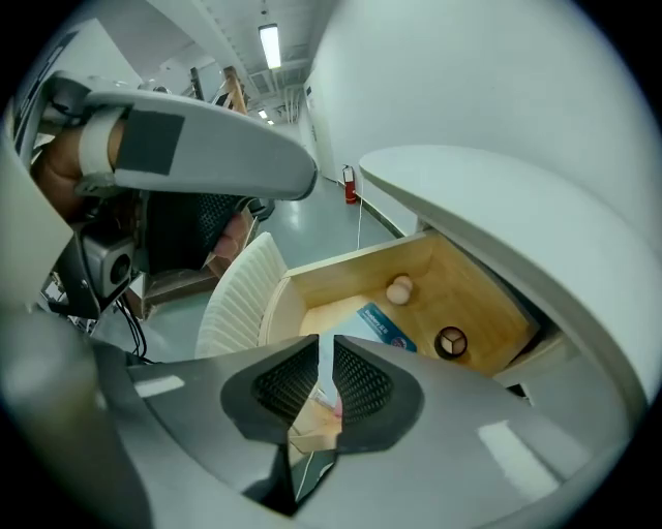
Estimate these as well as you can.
<question>I want to know how far pixel (x=260, y=329) is from the camera. I need it in millimeters.</question>
<answer>167 millimeters</answer>
<question>Checking: how far is pixel (x=413, y=194) from my camera right now? I need it in millimeters.</question>
<answer>73 millimeters</answer>
<question>What is the true 3D distance from pixel (x=339, y=338) to pixel (x=426, y=317)? I need it in millimeters.</question>
<answer>223 millimeters</answer>
<question>What's the z-distance of pixel (x=323, y=248) from the camera? I need it in millimeters.</question>
<answer>1380 millimeters</answer>
<question>In three-dimensional space, how far apart are pixel (x=260, y=329) and pixel (x=413, y=194)? I need it in millimeters.</question>
<answer>195 millimeters</answer>
<question>Next: pixel (x=426, y=317) or pixel (x=339, y=338), which is closer to the camera?</question>
<answer>Pixel (x=339, y=338)</answer>
<question>How far is pixel (x=404, y=344) from pixel (x=323, y=248)? I need it in millimeters.</question>
<answer>1202 millimeters</answer>
